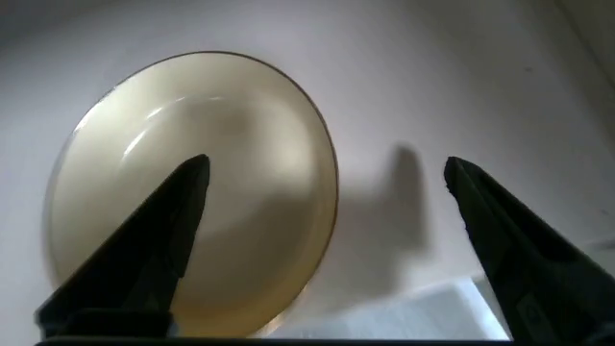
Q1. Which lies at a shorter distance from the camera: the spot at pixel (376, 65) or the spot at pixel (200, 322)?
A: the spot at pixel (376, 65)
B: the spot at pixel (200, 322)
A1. B

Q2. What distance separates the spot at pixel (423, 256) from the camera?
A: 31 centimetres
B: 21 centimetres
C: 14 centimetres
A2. C

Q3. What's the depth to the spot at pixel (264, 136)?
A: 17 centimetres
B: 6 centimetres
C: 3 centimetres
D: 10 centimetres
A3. A

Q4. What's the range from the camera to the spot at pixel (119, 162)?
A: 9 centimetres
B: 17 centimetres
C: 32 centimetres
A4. B

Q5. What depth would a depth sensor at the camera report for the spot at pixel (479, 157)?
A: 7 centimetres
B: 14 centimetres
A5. B

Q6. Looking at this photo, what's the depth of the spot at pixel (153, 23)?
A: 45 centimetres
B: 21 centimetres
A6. B

